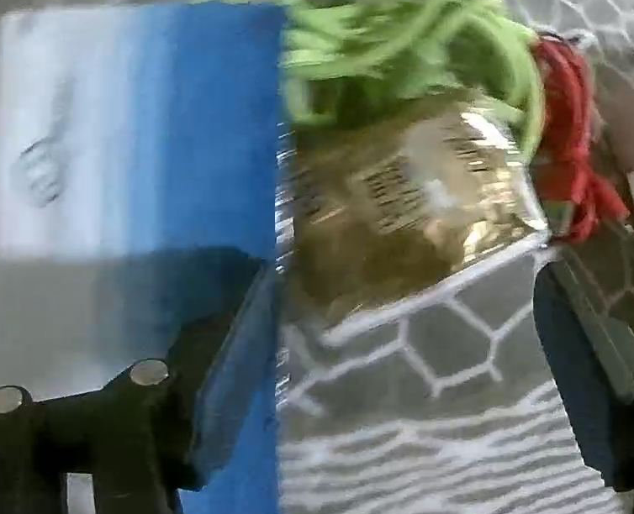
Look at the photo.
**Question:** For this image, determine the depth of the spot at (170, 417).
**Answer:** about 3.1 inches

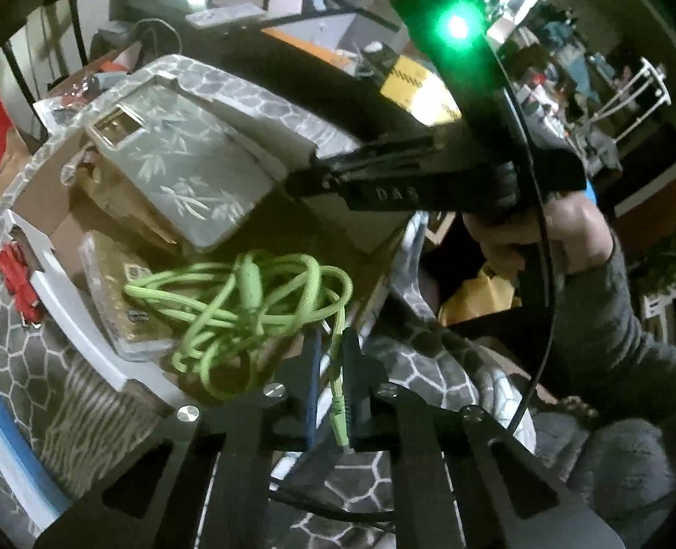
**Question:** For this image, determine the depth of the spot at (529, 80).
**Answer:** about 39.6 inches

